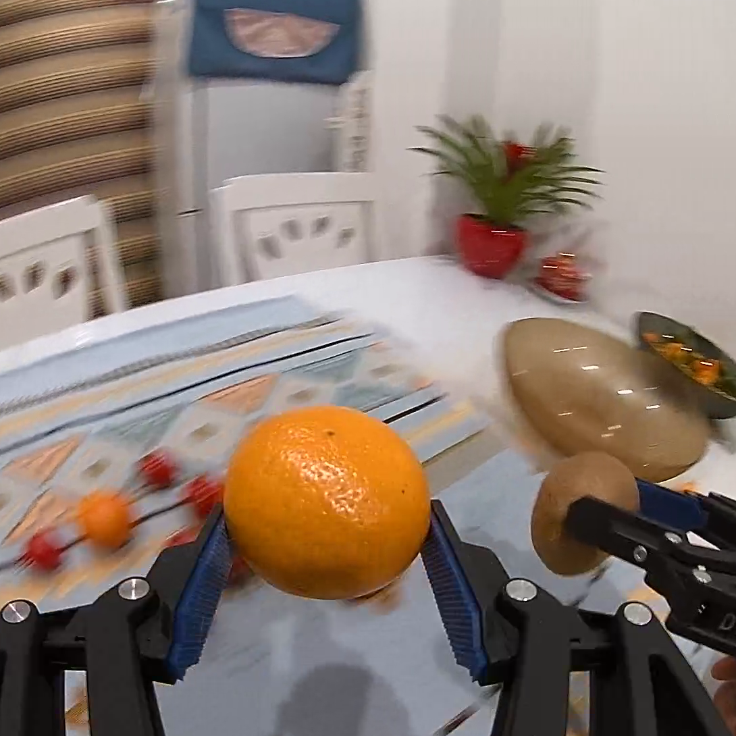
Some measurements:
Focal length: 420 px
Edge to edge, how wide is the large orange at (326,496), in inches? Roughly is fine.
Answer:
About 2 in
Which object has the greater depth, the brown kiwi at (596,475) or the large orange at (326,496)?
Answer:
The brown kiwi
